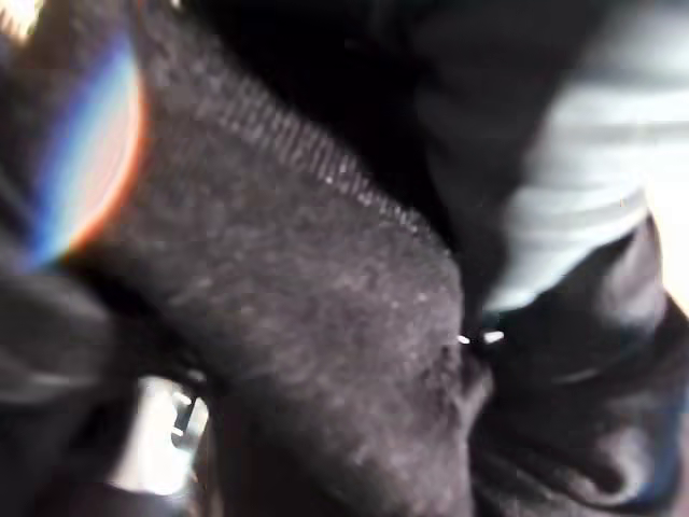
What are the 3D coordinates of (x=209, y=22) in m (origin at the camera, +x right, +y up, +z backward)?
(-0.028, 0.049, -0.065)

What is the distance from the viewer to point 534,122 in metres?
0.06

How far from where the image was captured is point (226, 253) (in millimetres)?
73

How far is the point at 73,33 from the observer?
0.193 feet

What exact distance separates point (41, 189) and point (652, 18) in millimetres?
95

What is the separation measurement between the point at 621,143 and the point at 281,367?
0.264ft

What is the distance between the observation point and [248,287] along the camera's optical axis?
0.07 meters

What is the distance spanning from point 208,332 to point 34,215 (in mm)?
39

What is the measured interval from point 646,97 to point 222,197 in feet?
0.27

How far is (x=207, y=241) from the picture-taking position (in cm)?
7.3

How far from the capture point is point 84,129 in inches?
2.58

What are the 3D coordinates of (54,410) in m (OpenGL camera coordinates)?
(-0.068, -0.030, -0.077)

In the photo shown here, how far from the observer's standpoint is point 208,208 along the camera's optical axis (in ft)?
0.24

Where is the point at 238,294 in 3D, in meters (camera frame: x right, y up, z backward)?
(-0.024, -0.003, -0.070)

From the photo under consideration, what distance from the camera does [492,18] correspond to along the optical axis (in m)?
0.06

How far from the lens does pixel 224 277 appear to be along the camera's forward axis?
0.233 feet

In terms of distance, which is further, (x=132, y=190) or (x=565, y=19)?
(x=132, y=190)
